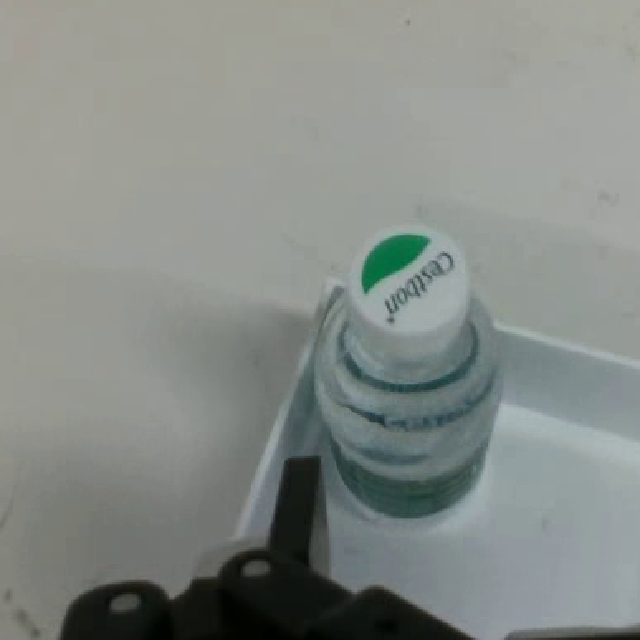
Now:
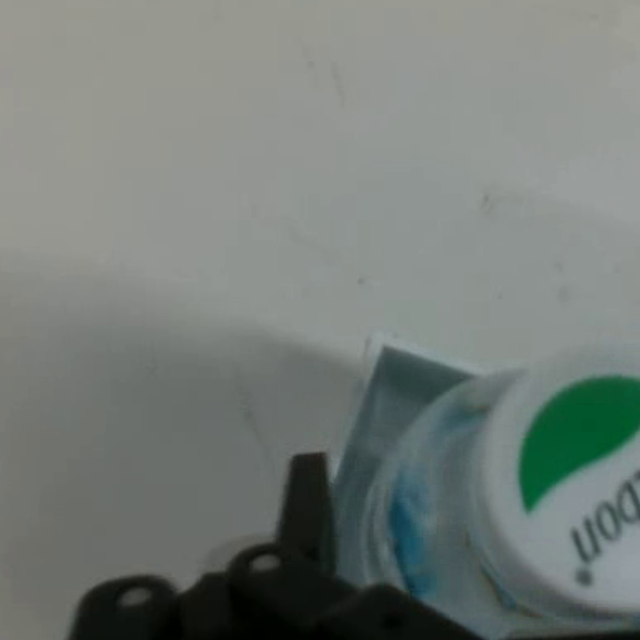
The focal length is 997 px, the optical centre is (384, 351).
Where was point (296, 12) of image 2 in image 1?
[283, 85]
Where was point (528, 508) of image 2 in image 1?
[366, 291]
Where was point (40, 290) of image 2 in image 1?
[110, 282]
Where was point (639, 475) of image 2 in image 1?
[416, 276]
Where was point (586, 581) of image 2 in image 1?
[392, 321]
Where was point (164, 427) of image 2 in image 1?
[199, 371]
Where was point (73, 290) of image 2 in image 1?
[133, 281]
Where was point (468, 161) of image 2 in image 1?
[407, 182]
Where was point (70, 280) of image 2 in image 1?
[130, 275]
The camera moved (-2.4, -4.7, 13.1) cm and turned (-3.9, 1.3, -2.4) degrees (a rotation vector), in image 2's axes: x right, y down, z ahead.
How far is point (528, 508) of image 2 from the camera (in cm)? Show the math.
Same point in image 1: (366, 291)
Lens distortion: small
Corrected for the turn = (366, 291) rotated by (3.9, -1.3, 2.4) degrees = (347, 221)
Parallax in y = 221 - 508 = -287 px
Pixels from centre = 221 - 351 = -130 px
Depth = (focal length * move down - pixels from centre * move ahead) / parallax = (997 * (-4.7) - (-130) * 13.1) / (-287) = (-4685.9 - (-1703)) / (-287) = -2982.9 / (-287) = 10.4 cm
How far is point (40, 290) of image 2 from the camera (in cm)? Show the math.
Same point in image 1: (110, 282)
Lens distortion: small
Corrected for the turn = (110, 282) rotated by (3.9, -1.3, 2.4) degrees = (88, 201)
Parallax in y = 201 - 290 = -89 px
Pixels from centre = 201 - 351 = -150 px
Depth = (focal length * move down - pixels from centre * move ahead) / parallax = (997 * (-4.7) - (-150) * 13.1) / (-89) = (-4685.9 - (-1965)) / (-89) = -2720.9 / (-89) = 30.6 cm
